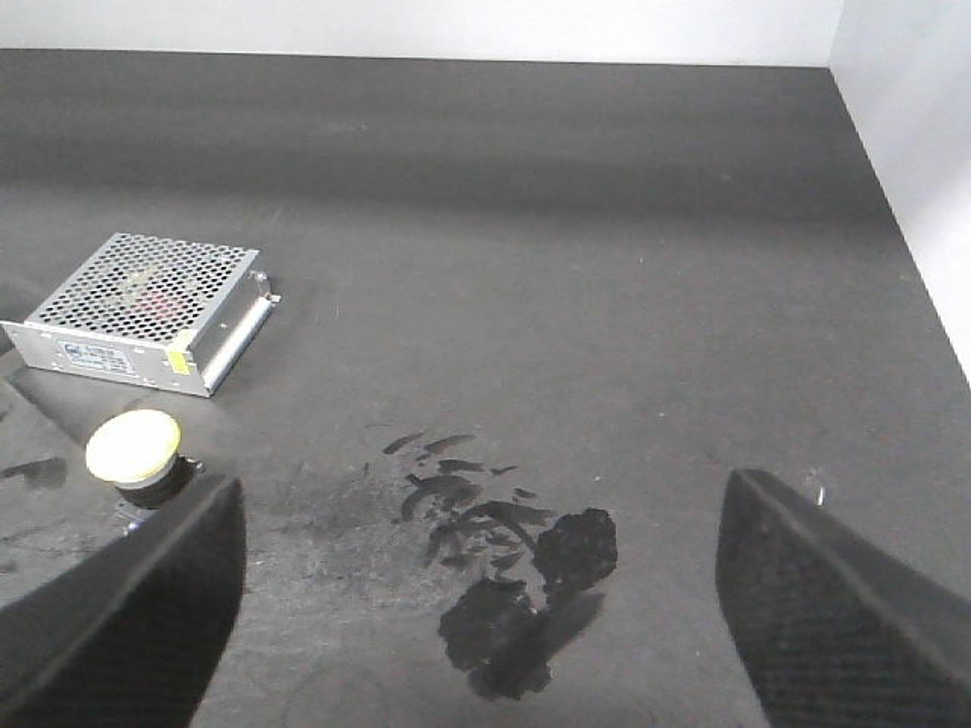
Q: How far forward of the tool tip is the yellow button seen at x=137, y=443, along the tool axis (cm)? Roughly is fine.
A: 20cm
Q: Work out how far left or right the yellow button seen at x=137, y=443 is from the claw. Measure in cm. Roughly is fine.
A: left: 15cm
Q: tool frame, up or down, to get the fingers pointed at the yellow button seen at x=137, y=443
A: down
